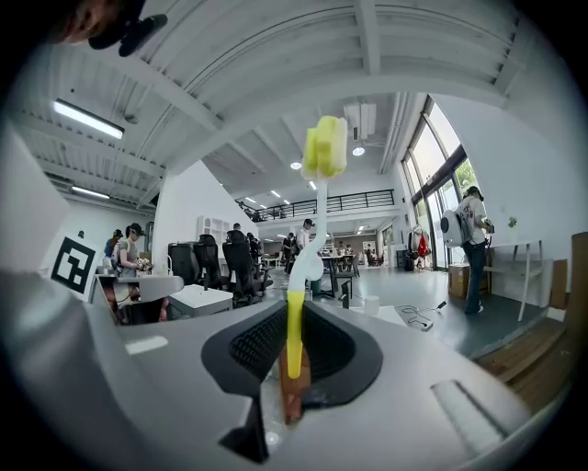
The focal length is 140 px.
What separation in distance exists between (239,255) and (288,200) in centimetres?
720.1

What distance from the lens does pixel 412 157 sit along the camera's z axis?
3526mm

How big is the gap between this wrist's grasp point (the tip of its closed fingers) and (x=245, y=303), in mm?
2018

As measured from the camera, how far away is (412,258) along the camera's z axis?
375.8cm

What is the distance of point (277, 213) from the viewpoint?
797.9 cm

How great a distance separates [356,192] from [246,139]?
5.69 metres

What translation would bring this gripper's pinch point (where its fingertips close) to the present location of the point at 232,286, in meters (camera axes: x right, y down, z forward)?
(-0.777, 0.607, 1.454)

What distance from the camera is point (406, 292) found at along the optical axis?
204.5 cm

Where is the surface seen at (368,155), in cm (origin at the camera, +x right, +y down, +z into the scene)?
(336.5, -362.9, 548.8)

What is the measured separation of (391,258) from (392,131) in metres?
4.82

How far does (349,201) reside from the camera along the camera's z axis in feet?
20.12

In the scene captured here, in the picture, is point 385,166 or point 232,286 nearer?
point 232,286

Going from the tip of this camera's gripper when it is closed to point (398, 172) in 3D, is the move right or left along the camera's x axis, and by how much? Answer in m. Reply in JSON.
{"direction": "right", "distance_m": 4.065}

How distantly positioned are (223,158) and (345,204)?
261.84 inches

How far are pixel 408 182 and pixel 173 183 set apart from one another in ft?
23.29

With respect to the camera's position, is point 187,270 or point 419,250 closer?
point 187,270

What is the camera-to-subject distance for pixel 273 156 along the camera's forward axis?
22.250 feet

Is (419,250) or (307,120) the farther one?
(307,120)

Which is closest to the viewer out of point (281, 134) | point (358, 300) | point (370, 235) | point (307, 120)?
point (358, 300)

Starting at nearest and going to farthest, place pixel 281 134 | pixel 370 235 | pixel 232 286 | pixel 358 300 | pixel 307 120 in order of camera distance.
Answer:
pixel 232 286, pixel 358 300, pixel 307 120, pixel 281 134, pixel 370 235

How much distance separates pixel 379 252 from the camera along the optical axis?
6315mm

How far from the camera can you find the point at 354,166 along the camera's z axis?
5.96 metres

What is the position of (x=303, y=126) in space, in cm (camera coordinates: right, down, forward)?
(29.4, -428.4, 474.2)

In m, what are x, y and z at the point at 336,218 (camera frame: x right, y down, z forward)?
(1.823, -0.666, 6.079)

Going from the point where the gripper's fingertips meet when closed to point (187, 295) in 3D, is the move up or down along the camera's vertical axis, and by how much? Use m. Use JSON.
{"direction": "down", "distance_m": 0.509}

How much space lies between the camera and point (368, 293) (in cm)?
230.1

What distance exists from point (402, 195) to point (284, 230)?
5.76 meters
